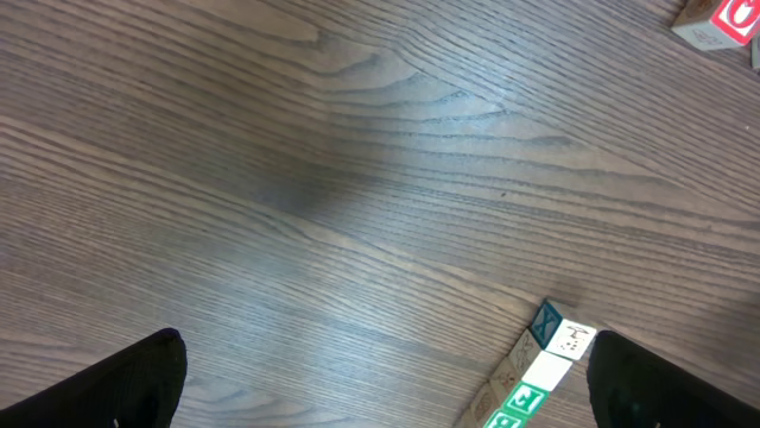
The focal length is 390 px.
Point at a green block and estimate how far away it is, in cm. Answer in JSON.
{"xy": [524, 403], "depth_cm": 30.4}
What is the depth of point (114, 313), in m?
0.293
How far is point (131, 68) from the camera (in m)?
0.242
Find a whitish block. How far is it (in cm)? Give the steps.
Position in the image: (542, 367)
Opposite edges: (523, 382), (546, 351)
Span in the image = √((546 - 523)² + (382 - 351)²) = 39 px
Real span ≈ 3.0 cm
Distance from the camera = focal length · real span / span in the image = 390 · 3.0 / 39 = 30.0 cm
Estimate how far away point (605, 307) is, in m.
0.315
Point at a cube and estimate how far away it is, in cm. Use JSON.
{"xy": [563, 334], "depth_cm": 28.5}
